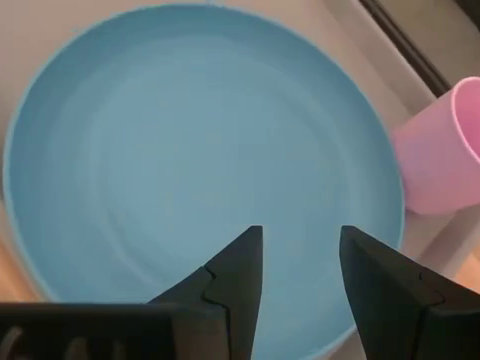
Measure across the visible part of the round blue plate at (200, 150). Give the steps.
Physical span ≈ 25.1 cm
Edges: (16, 117), (402, 231)
Span in the image = √((402 - 16)² + (231 - 117)²) = 402 px
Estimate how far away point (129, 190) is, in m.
0.207
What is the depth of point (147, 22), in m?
0.223
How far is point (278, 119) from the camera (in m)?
0.270
